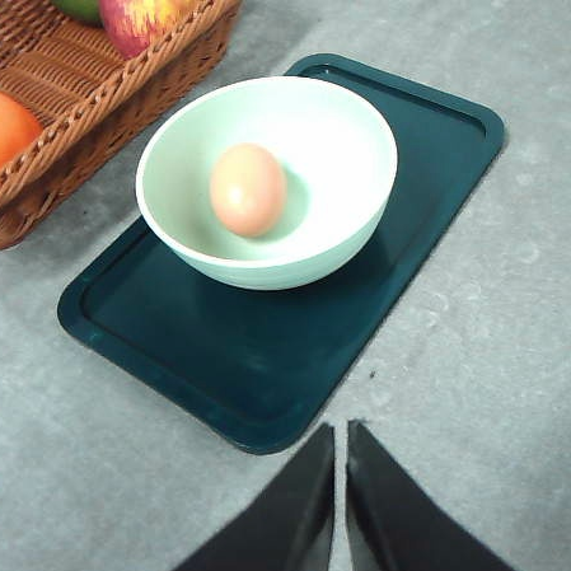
With the least rotation, the arm should get the red apple off the edge of the image. Should the camera yaw right or left?
right

Sorting the red apple and the egg at (247, 178) by pixel row counted from the top, smallest first, which ends up first in the list: the egg at (247, 178) or the red apple?
the red apple

If this photo were flipped top to bottom, which half would the red apple appear in, right or left?
left

If this photo were rotated 90 degrees counterclockwise, would the basket at (92, 98) end up nearer the top or bottom?
bottom

